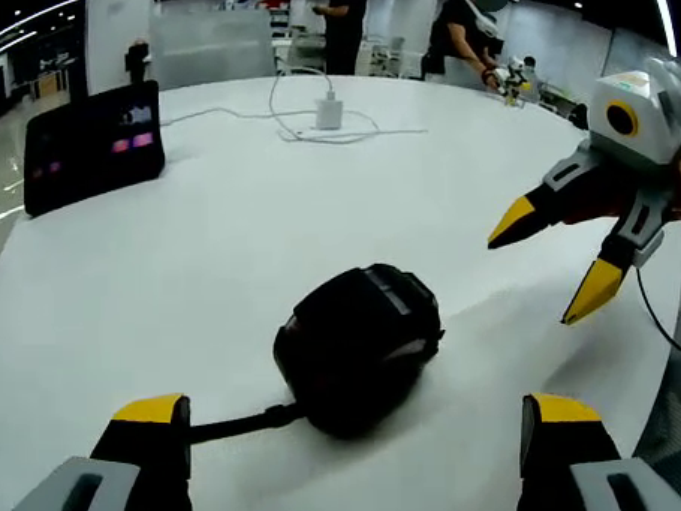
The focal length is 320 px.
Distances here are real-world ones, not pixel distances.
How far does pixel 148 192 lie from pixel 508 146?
0.70 metres

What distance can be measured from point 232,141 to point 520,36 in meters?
6.51

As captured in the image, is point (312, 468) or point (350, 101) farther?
point (350, 101)

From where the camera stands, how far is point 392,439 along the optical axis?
6.38 inches

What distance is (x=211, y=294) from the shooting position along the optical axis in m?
0.23

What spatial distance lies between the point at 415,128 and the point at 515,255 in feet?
1.31

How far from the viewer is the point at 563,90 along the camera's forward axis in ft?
12.76

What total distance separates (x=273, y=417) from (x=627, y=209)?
27.5cm

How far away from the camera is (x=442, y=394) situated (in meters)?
0.19

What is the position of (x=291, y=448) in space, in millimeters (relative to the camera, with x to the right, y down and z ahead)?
(-30, 109, 153)

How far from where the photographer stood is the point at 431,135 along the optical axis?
578 mm

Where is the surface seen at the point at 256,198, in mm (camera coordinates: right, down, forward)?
(-95, -63, 343)

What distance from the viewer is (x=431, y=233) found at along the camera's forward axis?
1.052 ft

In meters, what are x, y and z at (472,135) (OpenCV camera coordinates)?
(0.289, -0.268, 0.625)

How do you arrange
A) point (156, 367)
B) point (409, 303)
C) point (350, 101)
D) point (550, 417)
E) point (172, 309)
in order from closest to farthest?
point (550, 417) → point (409, 303) → point (156, 367) → point (172, 309) → point (350, 101)

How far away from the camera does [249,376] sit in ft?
0.61

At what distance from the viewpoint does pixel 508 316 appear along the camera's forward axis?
239 mm

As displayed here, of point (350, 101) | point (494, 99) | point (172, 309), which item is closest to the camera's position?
point (172, 309)

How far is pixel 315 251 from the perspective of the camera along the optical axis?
28.5 centimetres

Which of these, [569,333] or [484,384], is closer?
[484,384]

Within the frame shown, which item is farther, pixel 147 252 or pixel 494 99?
pixel 494 99

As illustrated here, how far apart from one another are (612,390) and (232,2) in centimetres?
718.1

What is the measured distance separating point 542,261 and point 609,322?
108 millimetres
